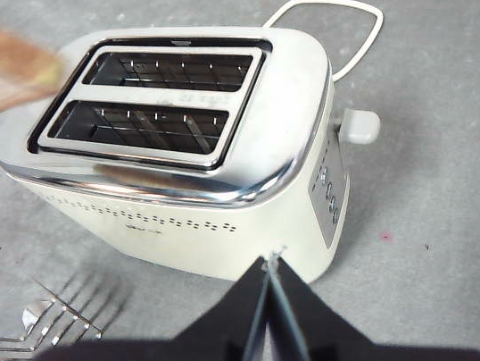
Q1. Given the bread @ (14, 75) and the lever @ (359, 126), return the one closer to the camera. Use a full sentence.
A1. Between the bread @ (14, 75) and the lever @ (359, 126), the one closer to the camera is the bread.

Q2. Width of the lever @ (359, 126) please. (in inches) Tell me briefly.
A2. The lever @ (359, 126) is roughly 1.2in across.

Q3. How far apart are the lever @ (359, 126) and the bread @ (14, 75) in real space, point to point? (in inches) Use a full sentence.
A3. The 3D distance between the lever @ (359, 126) and the bread @ (14, 75) comes to 8.7in.

